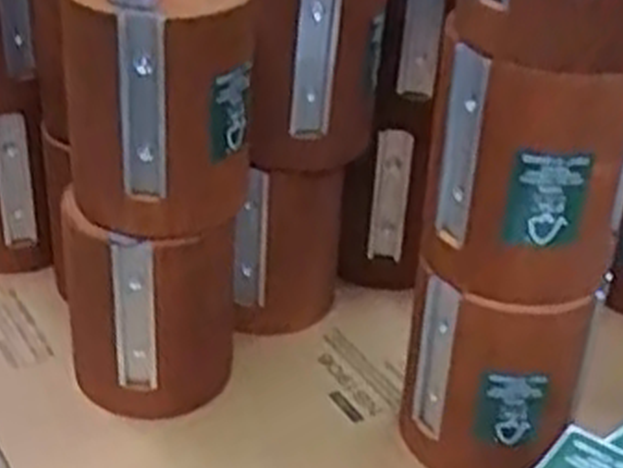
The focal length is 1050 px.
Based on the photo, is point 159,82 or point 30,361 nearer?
point 159,82

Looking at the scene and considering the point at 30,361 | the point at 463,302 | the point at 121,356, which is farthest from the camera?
the point at 30,361

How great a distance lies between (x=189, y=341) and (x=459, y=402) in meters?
0.129

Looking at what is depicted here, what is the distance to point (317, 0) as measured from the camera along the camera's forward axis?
1.563 ft

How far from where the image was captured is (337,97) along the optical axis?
0.512 metres

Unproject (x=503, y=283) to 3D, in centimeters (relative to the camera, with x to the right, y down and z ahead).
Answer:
(7.7, 2.0, 42.8)

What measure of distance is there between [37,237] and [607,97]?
33.0 cm

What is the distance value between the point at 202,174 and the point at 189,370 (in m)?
0.110

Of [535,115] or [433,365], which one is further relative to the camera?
[433,365]

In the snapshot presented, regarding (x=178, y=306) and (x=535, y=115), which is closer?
(x=535, y=115)

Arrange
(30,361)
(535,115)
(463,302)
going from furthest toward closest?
(30,361)
(463,302)
(535,115)

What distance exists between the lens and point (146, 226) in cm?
45.2

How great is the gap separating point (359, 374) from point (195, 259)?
0.396 ft

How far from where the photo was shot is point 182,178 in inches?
17.44

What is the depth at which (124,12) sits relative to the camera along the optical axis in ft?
1.338

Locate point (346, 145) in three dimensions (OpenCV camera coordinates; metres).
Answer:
(0.017, -0.044, 0.532)

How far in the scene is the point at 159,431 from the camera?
0.502m

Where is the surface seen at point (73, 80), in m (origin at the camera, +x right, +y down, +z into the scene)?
(-0.107, -0.069, 0.469)

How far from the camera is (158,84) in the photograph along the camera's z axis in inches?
16.71

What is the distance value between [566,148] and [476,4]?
0.206 ft

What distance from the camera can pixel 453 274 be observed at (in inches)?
17.33

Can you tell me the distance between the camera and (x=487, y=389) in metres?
0.448

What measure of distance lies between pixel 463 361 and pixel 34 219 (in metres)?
0.269
